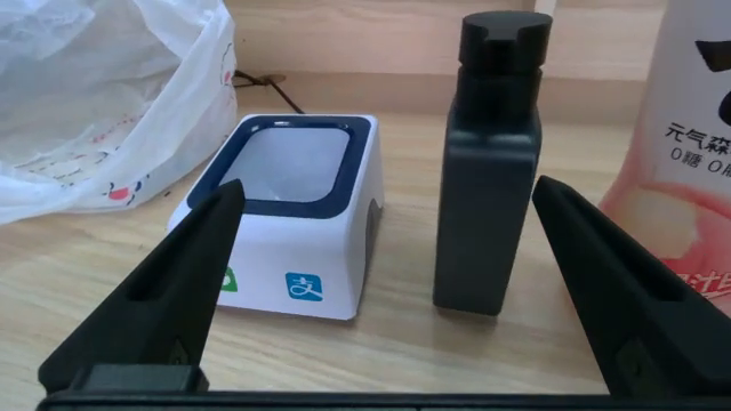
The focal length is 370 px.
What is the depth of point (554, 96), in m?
0.413
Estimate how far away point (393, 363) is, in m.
0.183
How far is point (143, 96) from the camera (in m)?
0.496
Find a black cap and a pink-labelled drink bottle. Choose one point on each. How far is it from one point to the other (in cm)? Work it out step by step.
Black cap: pixel (503, 43), depth ≈ 11.5 cm
Pink-labelled drink bottle: pixel (685, 148), depth ≈ 12.3 cm
Difference across the image ≈ 7.1 cm
Depth difference = 12.3 - 11.5 = 0.8 cm
Distance = sqrt(difference across the image^2 + depth difference^2) = sqrt(7.1^2 + 0.8^2) = 7.1 cm
